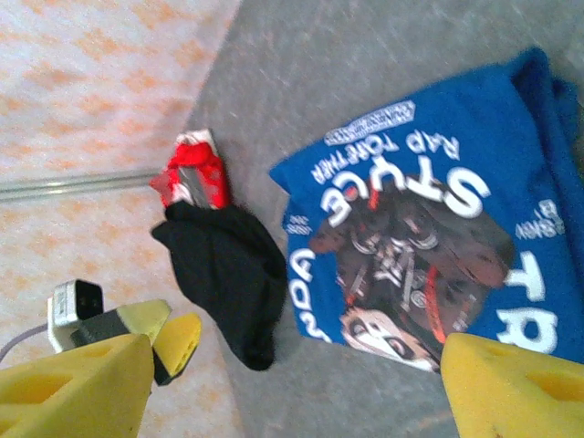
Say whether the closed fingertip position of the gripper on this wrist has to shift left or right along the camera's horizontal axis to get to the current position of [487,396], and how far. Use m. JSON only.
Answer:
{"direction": "right", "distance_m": 0.039}

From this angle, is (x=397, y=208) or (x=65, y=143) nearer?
(x=397, y=208)

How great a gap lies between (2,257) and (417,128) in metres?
0.833

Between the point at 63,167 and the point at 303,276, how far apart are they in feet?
2.151

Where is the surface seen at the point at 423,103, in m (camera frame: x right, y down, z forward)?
(0.081, -0.071, 0.225)

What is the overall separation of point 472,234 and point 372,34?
18.7cm

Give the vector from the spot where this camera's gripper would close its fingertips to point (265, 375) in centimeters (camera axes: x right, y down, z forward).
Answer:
(-5.1, 23.4, 50.6)

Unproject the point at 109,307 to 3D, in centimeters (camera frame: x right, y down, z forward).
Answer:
(-40.8, 20.2, 77.8)

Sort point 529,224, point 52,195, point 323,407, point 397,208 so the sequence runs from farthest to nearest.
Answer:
point 52,195 → point 323,407 → point 397,208 → point 529,224

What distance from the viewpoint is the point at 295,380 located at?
51.5 cm

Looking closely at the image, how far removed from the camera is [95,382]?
68 mm

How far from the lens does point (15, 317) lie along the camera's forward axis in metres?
0.689

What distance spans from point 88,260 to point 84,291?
1.660 ft

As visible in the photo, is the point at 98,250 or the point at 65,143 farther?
the point at 98,250

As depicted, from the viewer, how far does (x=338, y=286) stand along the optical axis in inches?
12.48

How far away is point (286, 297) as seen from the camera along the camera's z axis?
1.623ft

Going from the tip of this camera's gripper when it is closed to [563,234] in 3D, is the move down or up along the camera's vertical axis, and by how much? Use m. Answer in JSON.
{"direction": "up", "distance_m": 0.025}

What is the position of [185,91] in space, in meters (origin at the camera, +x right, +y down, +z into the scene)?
(-0.195, -0.220, 0.629)

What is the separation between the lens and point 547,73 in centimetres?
18.0

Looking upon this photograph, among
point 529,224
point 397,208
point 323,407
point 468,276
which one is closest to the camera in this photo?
point 529,224

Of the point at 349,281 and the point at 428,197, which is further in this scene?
the point at 349,281

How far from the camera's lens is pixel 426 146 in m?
0.236

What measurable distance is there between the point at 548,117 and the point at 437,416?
26.2 cm

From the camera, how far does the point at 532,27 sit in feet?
0.673

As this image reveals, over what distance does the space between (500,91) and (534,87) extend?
0.020 meters

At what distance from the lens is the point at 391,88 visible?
0.960ft

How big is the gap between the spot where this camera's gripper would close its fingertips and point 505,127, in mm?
164
